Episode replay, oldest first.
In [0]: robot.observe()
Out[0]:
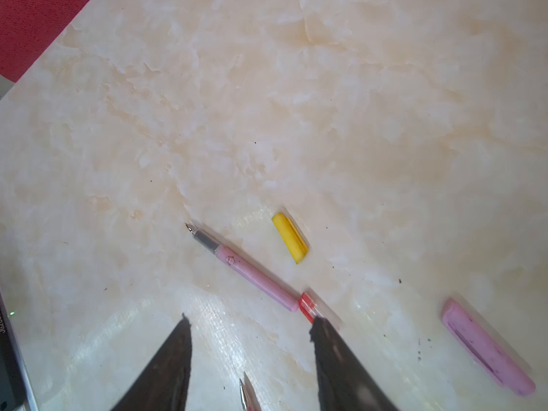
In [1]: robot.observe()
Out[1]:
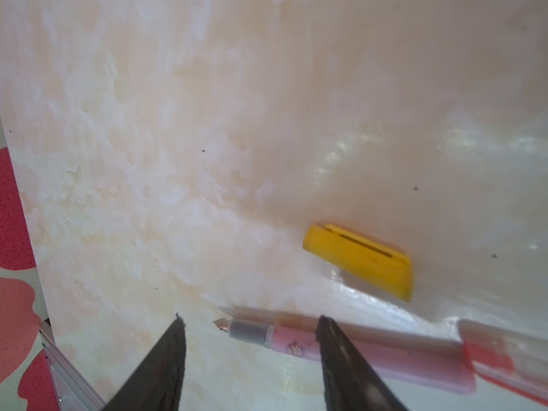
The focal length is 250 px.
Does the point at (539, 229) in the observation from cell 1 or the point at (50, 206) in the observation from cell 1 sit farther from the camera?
point at (50, 206) in the observation from cell 1

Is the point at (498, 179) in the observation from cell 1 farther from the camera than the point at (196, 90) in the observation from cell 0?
No

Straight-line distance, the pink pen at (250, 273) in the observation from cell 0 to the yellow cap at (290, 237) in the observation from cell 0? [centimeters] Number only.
4.6

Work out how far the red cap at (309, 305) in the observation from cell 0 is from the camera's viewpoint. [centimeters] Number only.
20.7

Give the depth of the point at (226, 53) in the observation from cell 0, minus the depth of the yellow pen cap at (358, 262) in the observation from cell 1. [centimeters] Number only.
14.9

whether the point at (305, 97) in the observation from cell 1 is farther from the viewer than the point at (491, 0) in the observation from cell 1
Yes

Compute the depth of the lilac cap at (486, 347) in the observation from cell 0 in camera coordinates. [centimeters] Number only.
17.9

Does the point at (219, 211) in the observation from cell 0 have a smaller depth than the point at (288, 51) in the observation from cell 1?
No

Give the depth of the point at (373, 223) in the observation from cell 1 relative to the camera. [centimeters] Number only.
10.2

